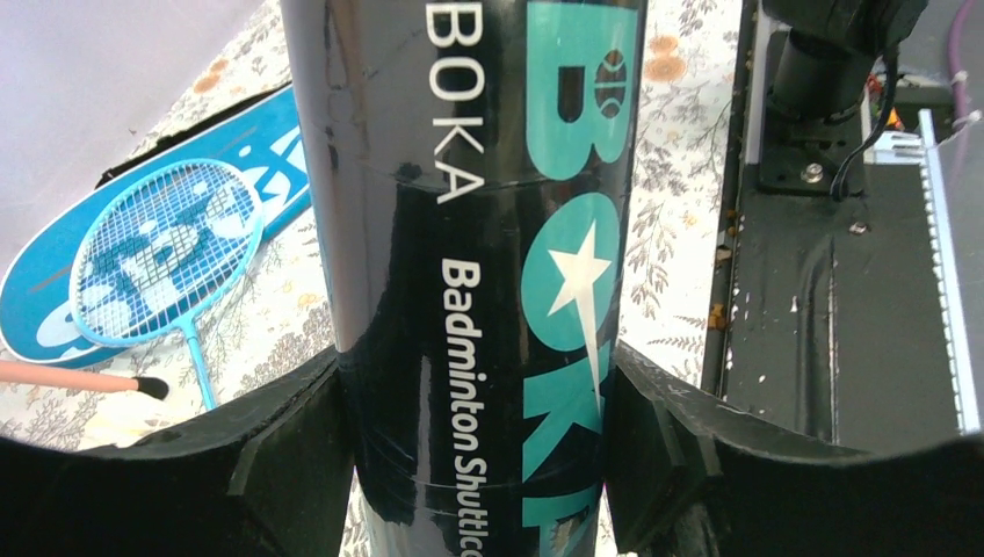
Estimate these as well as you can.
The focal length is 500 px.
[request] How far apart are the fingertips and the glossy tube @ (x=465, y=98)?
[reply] About 9.3 centimetres from the glossy tube @ (x=465, y=98).
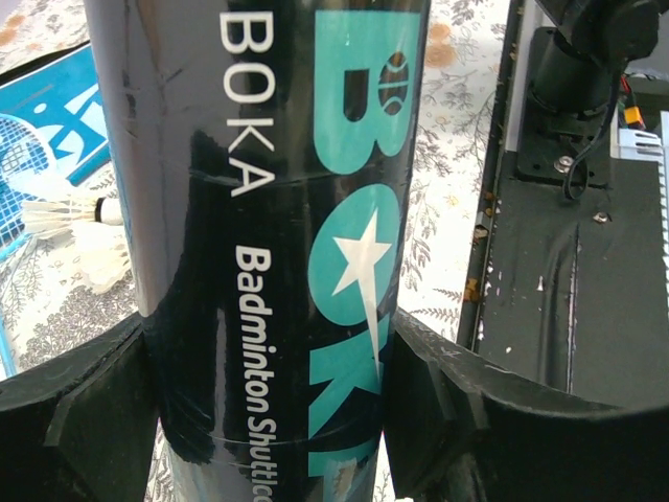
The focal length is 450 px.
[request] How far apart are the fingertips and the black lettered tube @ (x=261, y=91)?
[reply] About 9.4 centimetres from the black lettered tube @ (x=261, y=91).
